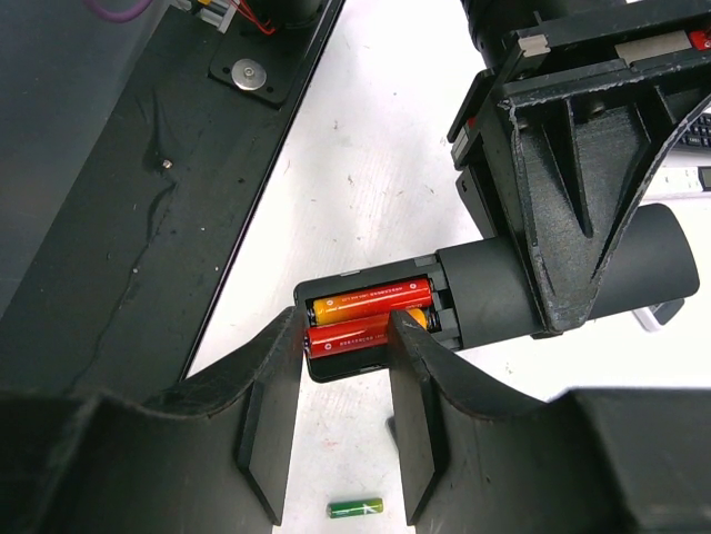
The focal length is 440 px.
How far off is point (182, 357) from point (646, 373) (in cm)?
44.3

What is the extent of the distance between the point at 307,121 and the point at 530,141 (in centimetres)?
27.4

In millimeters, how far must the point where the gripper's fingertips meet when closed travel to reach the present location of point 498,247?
63

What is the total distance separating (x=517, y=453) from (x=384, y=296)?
113 millimetres

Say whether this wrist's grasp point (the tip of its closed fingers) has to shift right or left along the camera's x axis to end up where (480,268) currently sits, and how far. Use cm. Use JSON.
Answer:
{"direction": "right", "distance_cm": 4.9}

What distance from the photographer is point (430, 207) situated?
411mm

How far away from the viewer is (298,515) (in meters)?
0.341

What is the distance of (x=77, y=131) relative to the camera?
1.142 feet

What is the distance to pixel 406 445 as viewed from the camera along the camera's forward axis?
3.96 inches

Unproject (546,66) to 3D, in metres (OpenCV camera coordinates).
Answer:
(0.068, -0.070, 0.153)

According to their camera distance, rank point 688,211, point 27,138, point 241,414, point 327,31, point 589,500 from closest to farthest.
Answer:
point 589,500 → point 241,414 → point 27,138 → point 327,31 → point 688,211

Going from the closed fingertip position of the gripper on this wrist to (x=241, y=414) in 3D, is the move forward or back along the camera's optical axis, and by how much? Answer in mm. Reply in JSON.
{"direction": "back", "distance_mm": 81}

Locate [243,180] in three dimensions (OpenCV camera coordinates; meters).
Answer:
(-0.094, -0.072, 0.374)

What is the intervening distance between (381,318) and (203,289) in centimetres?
23.6

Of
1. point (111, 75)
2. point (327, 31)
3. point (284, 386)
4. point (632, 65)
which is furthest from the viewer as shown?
point (327, 31)

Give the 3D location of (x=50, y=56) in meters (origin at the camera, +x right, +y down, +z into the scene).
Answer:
(-0.247, -0.170, 0.353)

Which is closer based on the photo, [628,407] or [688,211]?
[628,407]

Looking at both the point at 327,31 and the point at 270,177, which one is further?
the point at 327,31

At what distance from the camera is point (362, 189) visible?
398mm

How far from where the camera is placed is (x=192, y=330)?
34.5 centimetres

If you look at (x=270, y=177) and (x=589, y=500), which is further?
(x=270, y=177)

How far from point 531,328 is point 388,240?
0.245 metres

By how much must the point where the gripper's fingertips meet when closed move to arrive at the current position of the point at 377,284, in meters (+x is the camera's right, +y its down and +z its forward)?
(0.012, -0.012, 0.010)

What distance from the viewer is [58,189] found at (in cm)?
33.8

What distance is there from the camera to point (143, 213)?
0.350 metres

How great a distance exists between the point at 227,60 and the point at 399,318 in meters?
0.340

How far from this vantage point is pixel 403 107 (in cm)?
42.2
